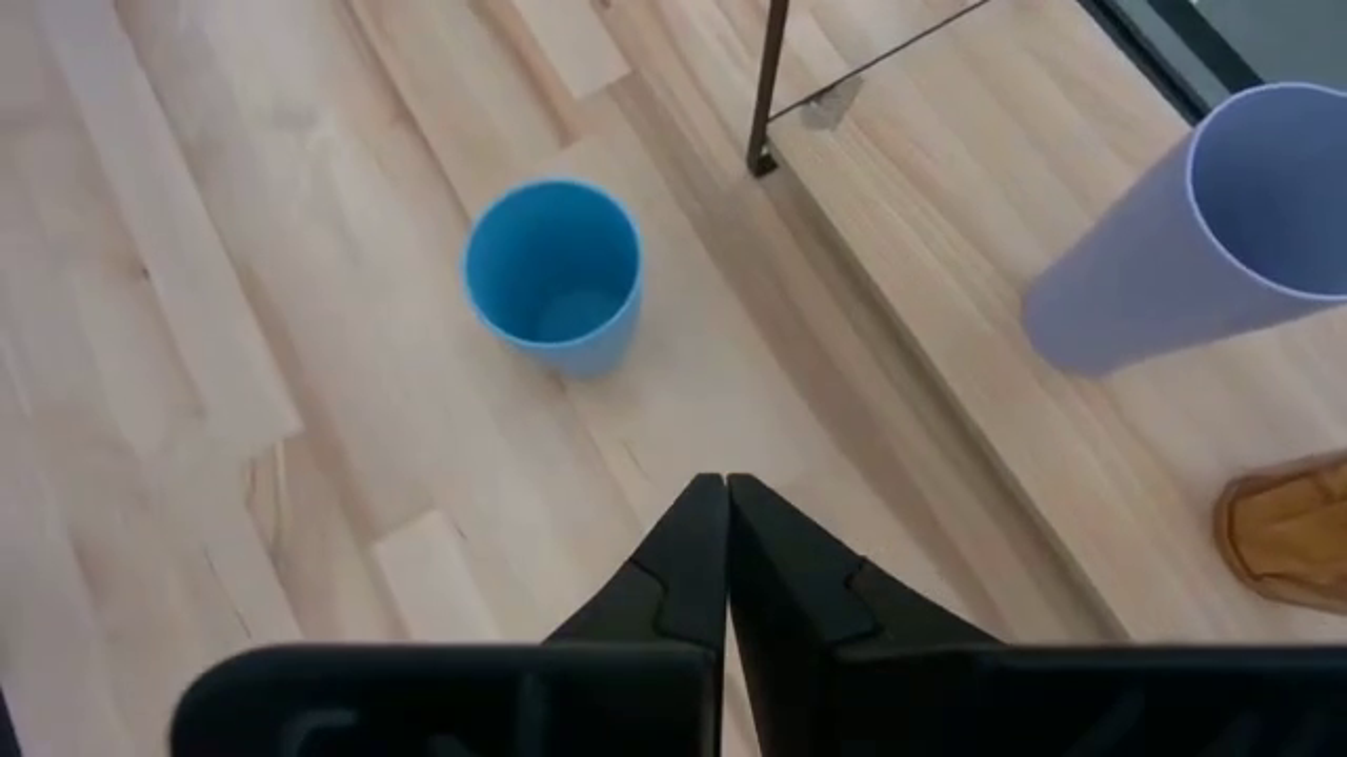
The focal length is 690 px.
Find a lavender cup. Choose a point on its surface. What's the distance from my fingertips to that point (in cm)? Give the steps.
Where the fingertips would meet: pixel (735, 501), depth ≈ 10.9 cm
Lavender cup: pixel (1200, 234), depth ≈ 21.7 cm
Forward = object depth - fingertip depth = 21.7 - 10.9 = 10.8 cm
Right of the fingertips ≈ 15.9 cm
Down from the fingertips ≈ -6.7 cm
Total distance = √(forward² + right² + down²) = √(10.8² + 15.9² + (-6.7)²) = 20.4 cm
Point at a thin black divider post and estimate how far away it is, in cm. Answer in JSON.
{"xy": [767, 80], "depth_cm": 33.1}
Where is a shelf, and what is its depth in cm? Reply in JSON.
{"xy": [948, 190], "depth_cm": 36.2}
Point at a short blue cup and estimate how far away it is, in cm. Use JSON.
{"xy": [554, 270], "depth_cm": 37.0}
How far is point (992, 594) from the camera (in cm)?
35.6
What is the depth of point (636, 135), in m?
0.423
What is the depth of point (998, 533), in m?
0.363
